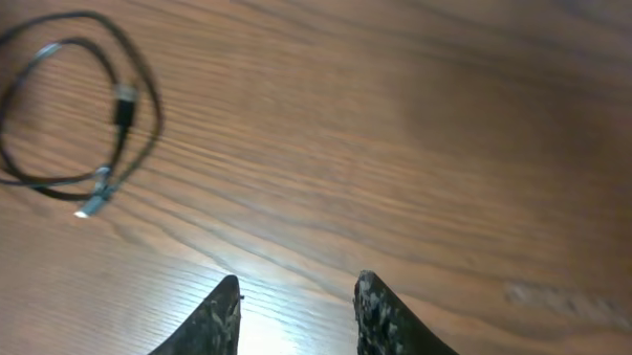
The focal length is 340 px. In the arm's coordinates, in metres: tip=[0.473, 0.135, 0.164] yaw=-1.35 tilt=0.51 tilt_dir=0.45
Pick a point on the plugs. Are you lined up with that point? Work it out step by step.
Plugs: at (125, 105)
Going straight down, the gripper lands at: (321, 247)
Error right in the picture ≈ -0.165 m
Error up in the picture ≈ 0.116 m
Picture right, in the arm's axes = (cos(yaw), sin(yaw)) = (cos(-1.35), sin(-1.35)) = (0.219, -0.976)
Picture up, in the arm's axes = (-sin(yaw), cos(yaw)) = (0.976, 0.219)
Move = error right × picture right + error up × picture up = -0.165 × (0.219, -0.976) + 0.116 × (0.976, 0.219) = (0.077, 0.186) m
Goal = tip + move = (0.473, 0.135) + (0.077, 0.186) = (0.550, 0.321) m
Length of the move = √(0.077² + 0.186²) = 0.201 m
Lined up (within 0.02 m)? 0.201 ≥ 0.02, so no
